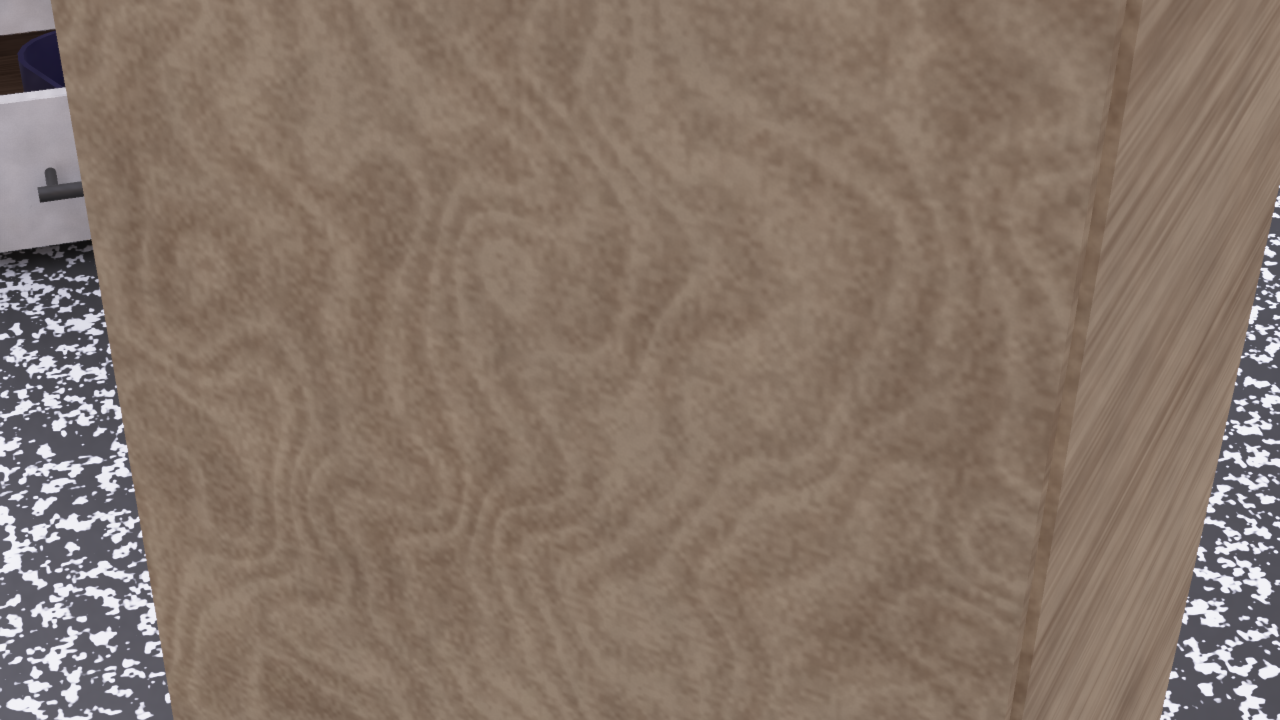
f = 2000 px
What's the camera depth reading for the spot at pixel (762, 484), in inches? 21.9 in
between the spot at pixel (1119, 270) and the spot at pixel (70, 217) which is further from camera The spot at pixel (70, 217)
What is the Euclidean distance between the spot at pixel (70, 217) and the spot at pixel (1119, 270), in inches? 42.3 in
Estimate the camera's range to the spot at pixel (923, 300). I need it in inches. 19.7 in
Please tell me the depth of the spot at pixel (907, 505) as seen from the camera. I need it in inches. 21.1 in
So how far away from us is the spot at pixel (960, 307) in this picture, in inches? 19.5 in
